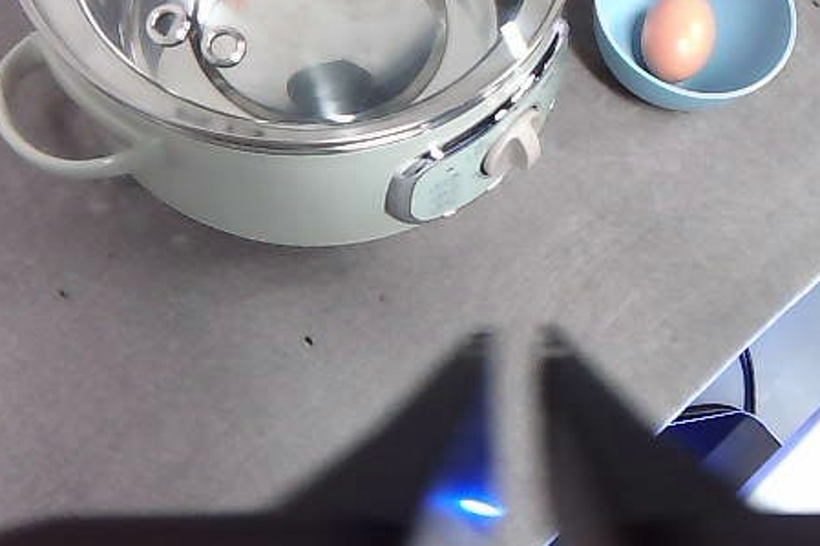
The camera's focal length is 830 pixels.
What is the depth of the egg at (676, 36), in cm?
48.9
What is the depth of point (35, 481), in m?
0.389
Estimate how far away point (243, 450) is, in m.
0.407
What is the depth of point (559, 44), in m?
0.382
